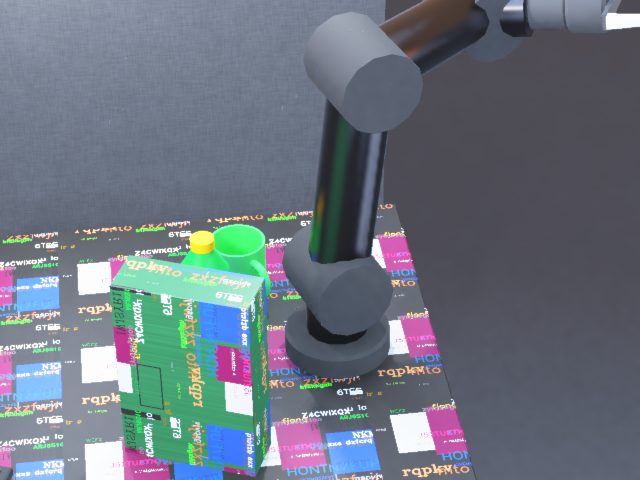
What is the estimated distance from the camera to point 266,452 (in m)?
2.158

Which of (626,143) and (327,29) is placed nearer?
(327,29)

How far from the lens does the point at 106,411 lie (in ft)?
7.305

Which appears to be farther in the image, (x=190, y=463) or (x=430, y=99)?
(x=430, y=99)

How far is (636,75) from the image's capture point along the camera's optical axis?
428.5 cm

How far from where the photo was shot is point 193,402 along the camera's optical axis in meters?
2.088

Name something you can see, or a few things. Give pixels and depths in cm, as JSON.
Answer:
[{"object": "box", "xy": [192, 364], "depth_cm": 205.5}]

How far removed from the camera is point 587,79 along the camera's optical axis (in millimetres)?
4273

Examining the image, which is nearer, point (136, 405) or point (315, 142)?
point (136, 405)

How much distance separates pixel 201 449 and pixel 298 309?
0.277m

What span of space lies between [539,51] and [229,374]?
8.168 feet

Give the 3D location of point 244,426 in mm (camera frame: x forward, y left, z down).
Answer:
(2086, 86, 212)

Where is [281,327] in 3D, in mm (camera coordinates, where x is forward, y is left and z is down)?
(2357, 49, 112)

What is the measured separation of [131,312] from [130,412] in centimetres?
14.9

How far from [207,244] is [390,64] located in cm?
35.3

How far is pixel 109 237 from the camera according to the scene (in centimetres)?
252.4

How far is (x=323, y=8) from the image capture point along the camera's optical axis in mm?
2582

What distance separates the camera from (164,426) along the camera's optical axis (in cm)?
212.3
